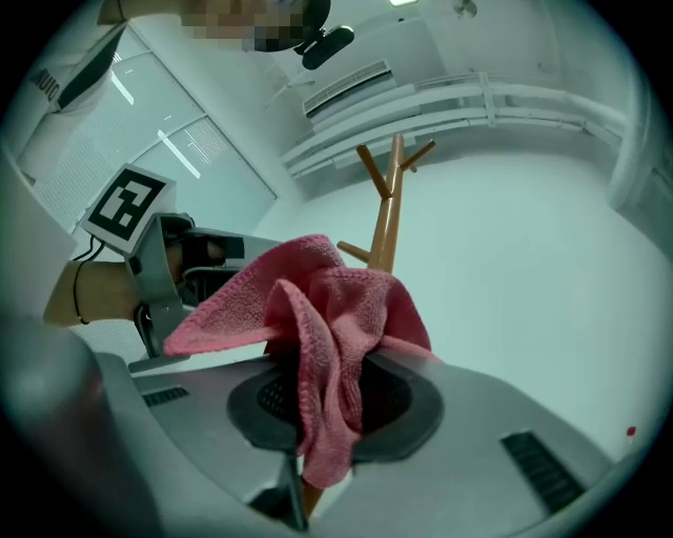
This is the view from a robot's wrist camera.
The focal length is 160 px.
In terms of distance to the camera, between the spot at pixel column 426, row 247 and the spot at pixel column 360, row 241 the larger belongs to the spot at pixel column 360, row 241.
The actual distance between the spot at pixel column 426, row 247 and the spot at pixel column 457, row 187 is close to 0.598 meters.
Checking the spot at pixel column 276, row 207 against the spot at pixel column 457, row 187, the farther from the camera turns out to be the spot at pixel column 276, row 207.
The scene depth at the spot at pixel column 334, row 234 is 1.220 meters.
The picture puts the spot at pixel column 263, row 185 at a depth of 1.354 meters.
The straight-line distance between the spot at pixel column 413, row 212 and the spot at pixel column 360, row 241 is 0.401 meters.
